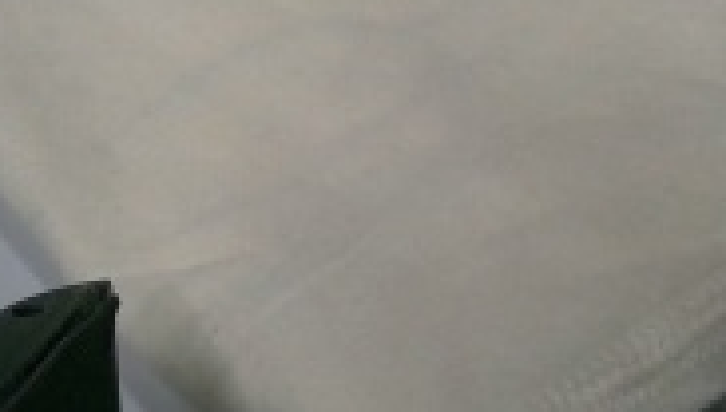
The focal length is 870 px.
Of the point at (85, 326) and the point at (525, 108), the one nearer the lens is the point at (85, 326).
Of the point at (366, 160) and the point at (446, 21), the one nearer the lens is the point at (366, 160).
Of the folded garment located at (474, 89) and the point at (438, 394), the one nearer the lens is the point at (438, 394).
